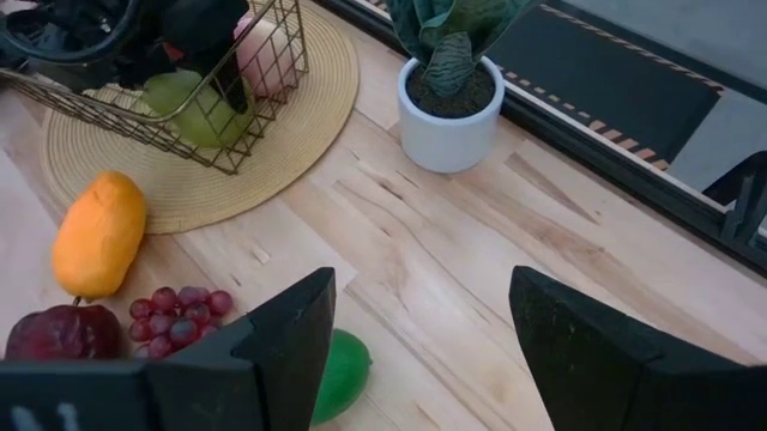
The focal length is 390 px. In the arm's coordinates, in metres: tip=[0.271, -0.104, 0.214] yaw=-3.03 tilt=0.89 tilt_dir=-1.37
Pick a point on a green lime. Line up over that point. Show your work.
Green lime: at (348, 366)
Spot straight below the gripper: (431, 383)
Gap right in the picture: about -0.055 m
Gap up in the picture: about 0.005 m
Picture right, in the arm's axes = (cos(yaw), sin(yaw)) = (cos(-3.03), sin(-3.03)) = (-0.994, -0.111)
Picture up, in the arm's axes = (-sin(yaw), cos(yaw)) = (0.111, -0.994)
Move = gap right * picture right + gap up * picture up = -0.055 * (-0.994, -0.111) + 0.005 * (0.111, -0.994) = (0.055, 0.001) m
Target = tip + move = (0.271, -0.104) + (0.055, 0.001) = (0.326, -0.103) m
Distance to move = sqrt(0.055^2 + 0.001^2) = 0.055 m
Lined up before the move (within 0.02 m)? 0.055 >= 0.02, so no
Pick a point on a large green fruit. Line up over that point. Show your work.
Large green fruit: at (169, 85)
Spot straight below the gripper: (431, 383)
Gap right in the picture: about -0.222 m
Gap up in the picture: about 0.242 m
Picture right, in the arm's axes = (cos(yaw), sin(yaw)) = (cos(-3.03), sin(-3.03)) = (-0.994, -0.111)
Picture up, in the arm's axes = (-sin(yaw), cos(yaw)) = (0.111, -0.994)
Move = gap right * picture right + gap up * picture up = -0.222 * (-0.994, -0.111) + 0.242 * (0.111, -0.994) = (0.248, -0.216) m
Target = tip + move = (0.271, -0.104) + (0.248, -0.216) = (0.519, -0.320) m
Distance to move = sqrt(0.248^2 + (-0.216)^2) = 0.329 m
Lined up before the move (within 0.02 m)? 0.329 >= 0.02, so no
